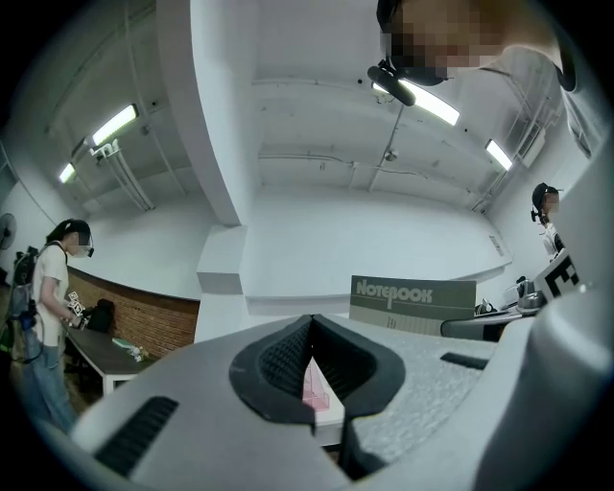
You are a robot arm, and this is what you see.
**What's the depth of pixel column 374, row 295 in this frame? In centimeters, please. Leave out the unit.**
21.8

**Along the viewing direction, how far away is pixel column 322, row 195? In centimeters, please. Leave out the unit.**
204.0

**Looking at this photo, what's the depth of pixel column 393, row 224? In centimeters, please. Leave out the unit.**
180.3

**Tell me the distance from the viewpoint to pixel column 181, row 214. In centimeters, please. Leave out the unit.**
174.4

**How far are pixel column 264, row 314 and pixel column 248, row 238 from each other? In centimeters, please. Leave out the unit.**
75.4

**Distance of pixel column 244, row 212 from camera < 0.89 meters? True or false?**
false

